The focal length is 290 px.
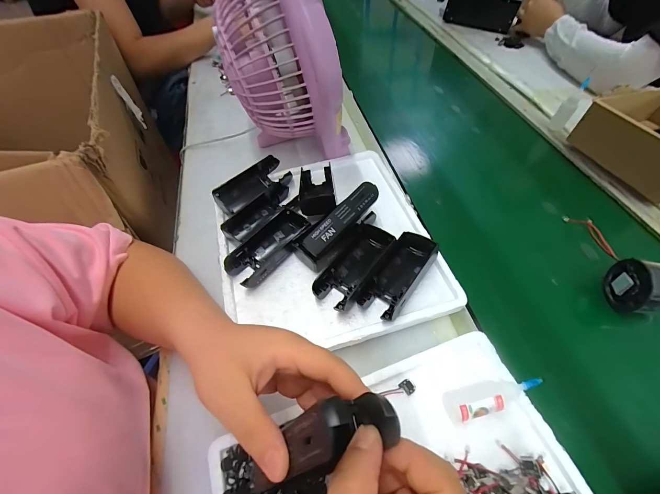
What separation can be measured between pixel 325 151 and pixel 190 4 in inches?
32.93

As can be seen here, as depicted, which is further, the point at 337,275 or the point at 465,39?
the point at 465,39

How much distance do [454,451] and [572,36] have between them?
2.826 feet

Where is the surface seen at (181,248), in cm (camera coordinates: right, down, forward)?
(-19.9, 0.2, 39.2)

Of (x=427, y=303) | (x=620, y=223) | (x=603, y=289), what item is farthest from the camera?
(x=620, y=223)

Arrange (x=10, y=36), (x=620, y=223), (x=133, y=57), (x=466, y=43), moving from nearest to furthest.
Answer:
(x=620, y=223) < (x=10, y=36) < (x=133, y=57) < (x=466, y=43)

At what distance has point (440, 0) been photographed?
1.016 meters

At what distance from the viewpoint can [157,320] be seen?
0.789ft

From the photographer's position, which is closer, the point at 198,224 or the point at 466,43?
the point at 198,224

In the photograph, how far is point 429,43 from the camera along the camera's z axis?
1238 millimetres

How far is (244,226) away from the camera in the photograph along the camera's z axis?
38.6 cm

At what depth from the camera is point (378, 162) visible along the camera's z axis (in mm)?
447

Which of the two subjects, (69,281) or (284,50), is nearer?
(69,281)

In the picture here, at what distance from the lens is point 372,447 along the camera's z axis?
0.493 feet

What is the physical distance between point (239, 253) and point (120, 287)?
118 millimetres

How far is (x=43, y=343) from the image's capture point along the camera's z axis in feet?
0.657

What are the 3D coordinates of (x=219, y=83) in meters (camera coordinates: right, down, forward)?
(-0.241, -0.357, 0.637)

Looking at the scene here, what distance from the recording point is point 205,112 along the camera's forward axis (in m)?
0.552

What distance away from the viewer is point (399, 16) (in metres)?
1.209

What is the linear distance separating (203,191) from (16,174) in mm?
197

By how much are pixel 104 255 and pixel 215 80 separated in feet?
1.692

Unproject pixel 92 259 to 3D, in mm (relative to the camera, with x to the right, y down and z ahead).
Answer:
(-222, 12, 272)

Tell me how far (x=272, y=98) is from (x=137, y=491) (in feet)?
1.300
